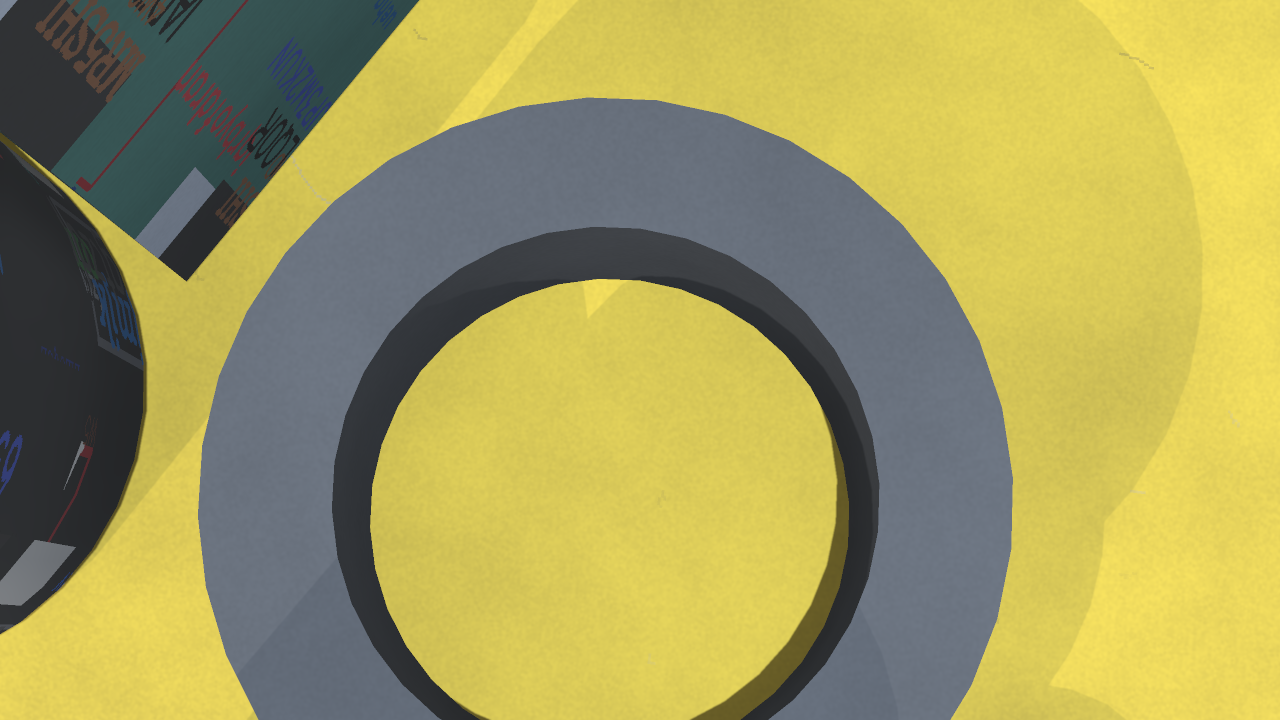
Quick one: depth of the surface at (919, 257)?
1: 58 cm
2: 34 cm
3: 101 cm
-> 2
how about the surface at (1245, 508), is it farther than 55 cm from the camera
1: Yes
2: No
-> 2
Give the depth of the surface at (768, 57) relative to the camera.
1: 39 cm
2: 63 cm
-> 1
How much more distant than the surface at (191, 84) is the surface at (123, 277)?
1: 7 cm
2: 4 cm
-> 1
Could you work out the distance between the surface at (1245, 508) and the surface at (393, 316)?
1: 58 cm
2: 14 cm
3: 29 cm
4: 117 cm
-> 2
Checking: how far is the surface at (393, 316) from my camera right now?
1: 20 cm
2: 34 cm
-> 2
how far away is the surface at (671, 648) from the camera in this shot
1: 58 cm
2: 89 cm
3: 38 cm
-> 3
